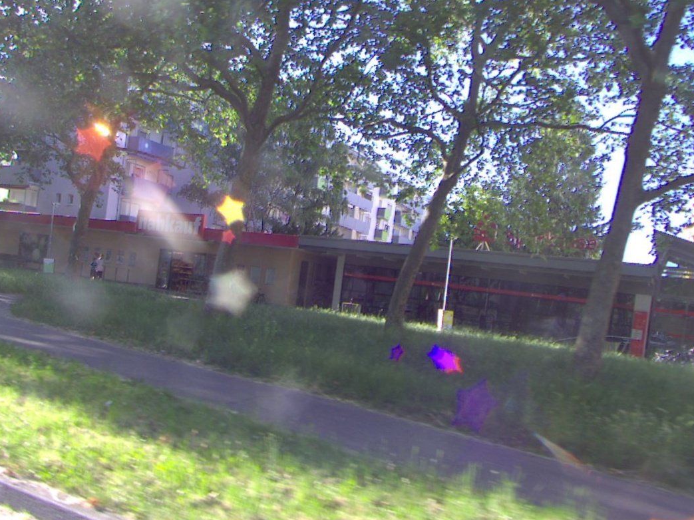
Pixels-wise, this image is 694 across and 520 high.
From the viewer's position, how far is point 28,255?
45.4 meters

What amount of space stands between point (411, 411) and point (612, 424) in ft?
7.51

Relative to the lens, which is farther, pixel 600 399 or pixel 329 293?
pixel 329 293

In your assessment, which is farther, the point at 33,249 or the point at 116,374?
the point at 33,249

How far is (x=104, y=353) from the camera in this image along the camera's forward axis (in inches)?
384

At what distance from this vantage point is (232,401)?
23.8 feet

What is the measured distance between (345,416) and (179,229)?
103ft

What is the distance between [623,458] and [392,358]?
4933mm

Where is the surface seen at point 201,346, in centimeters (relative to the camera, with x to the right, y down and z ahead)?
(-263, 149, 1157)

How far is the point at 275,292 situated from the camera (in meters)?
36.4

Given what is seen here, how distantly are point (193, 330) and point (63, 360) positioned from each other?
4037 mm

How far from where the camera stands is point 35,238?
149 ft

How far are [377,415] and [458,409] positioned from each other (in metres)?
1.17

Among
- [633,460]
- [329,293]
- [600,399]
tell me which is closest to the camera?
[633,460]

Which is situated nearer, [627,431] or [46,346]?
[627,431]

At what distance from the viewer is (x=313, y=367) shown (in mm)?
9391

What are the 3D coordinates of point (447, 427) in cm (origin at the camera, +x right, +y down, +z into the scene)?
(115, 186, 755)

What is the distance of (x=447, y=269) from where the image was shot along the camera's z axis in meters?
32.3

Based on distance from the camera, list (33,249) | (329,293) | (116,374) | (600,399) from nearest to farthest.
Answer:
(116,374)
(600,399)
(329,293)
(33,249)

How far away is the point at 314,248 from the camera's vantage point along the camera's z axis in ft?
110

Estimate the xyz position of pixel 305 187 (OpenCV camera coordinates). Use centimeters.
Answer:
(-332, -533, 5102)

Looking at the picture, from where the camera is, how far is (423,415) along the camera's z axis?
7.94m

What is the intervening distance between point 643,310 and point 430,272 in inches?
376
